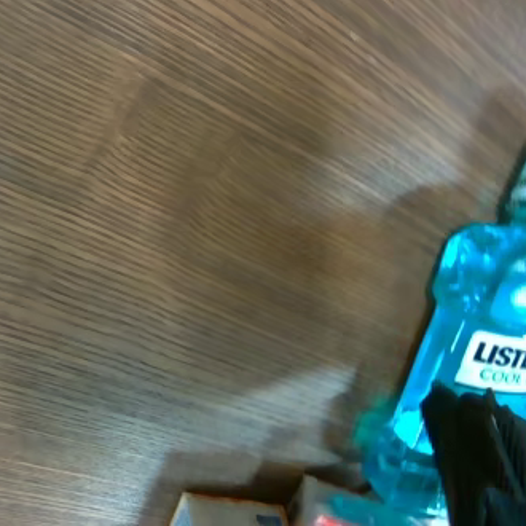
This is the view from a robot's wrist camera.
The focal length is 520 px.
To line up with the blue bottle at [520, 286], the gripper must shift right.
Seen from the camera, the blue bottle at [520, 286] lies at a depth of 196 mm.
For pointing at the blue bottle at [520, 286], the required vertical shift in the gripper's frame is down.
